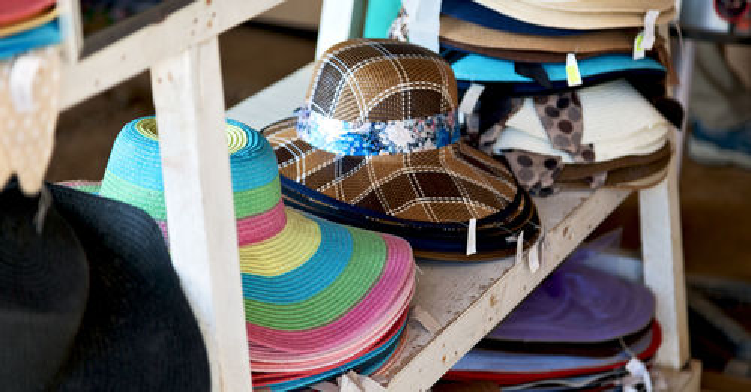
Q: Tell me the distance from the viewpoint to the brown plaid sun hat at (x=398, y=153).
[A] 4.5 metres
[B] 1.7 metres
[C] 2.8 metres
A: [B] 1.7 metres
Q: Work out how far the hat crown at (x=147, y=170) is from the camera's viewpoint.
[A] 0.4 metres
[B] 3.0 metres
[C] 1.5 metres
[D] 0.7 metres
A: [C] 1.5 metres
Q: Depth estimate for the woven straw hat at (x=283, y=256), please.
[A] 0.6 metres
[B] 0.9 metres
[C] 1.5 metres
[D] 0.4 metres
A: [C] 1.5 metres
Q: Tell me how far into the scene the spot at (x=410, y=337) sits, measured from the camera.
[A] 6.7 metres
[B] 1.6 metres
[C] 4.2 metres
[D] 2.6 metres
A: [B] 1.6 metres
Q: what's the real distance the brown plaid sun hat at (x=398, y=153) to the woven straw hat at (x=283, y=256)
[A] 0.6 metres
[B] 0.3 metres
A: [B] 0.3 metres
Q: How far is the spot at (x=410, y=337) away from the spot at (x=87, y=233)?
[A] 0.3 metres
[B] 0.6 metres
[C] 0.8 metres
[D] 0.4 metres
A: [D] 0.4 metres
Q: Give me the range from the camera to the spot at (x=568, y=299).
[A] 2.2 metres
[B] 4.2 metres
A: [A] 2.2 metres
